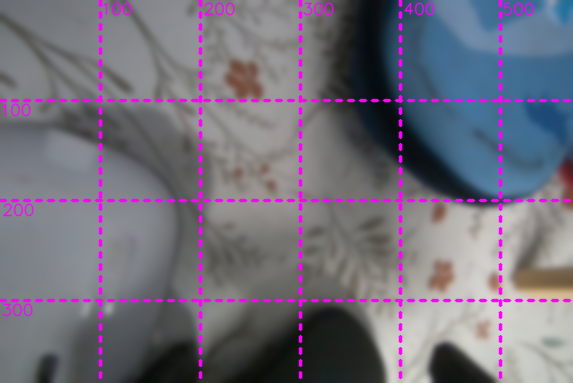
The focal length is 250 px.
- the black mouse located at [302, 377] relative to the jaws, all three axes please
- 0.003 m to the left, 0.002 m down, 0.007 m back
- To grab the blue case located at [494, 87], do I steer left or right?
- right
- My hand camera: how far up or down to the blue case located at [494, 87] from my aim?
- 0.085 m up
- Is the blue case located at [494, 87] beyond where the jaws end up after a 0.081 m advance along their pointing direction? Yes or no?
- no
